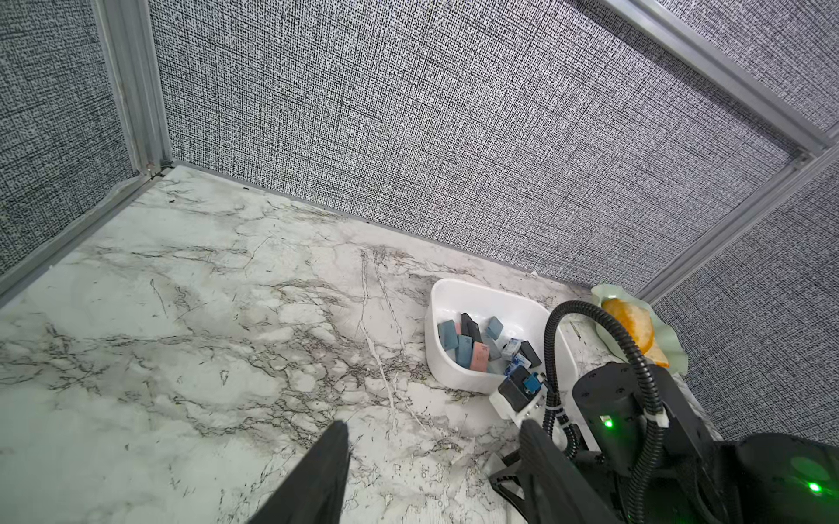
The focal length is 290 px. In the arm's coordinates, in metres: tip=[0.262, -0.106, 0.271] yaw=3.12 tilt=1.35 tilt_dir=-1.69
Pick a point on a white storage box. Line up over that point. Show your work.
White storage box: at (481, 291)
Going straight down, the gripper lands: below the picture
Error right in the picture ≈ 0.183 m
Error up in the picture ≈ 0.318 m
Picture right, in the arm's axes = (cos(yaw), sin(yaw)) = (cos(3.12), sin(3.12)) = (-1.000, 0.022)
Picture up, in the arm's axes = (-sin(yaw), cos(yaw)) = (-0.022, -1.000)
Move = error right · picture right + error up · picture up = 0.183 · (-1.000, 0.022) + 0.318 · (-0.022, -1.000) = (-0.190, -0.314) m
Goal = tip + move = (0.262, -0.106) + (-0.190, -0.314) = (0.072, -0.420) m
Length of the move = √((-0.190)² + (-0.314)²) = 0.367 m
Lined up already (within 0.02 m)? 0.367 ≥ 0.02, so no
